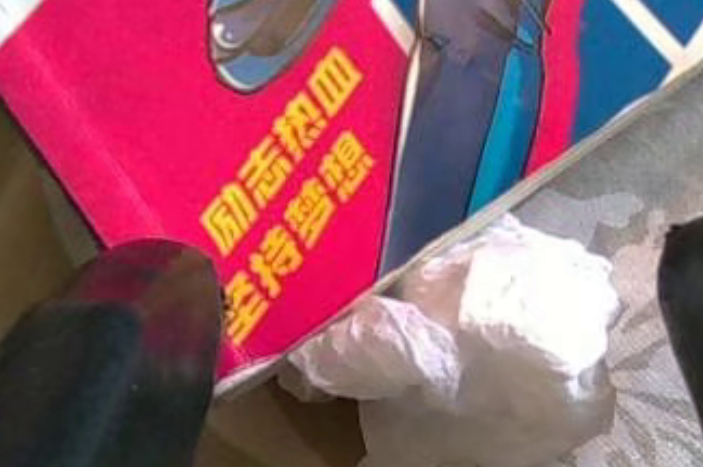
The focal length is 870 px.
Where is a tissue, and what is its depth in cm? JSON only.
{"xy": [476, 375], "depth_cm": 10.2}
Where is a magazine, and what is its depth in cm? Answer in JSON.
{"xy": [284, 42], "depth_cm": 10.7}
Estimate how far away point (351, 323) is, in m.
0.102
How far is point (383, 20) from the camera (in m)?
0.107
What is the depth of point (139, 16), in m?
0.106
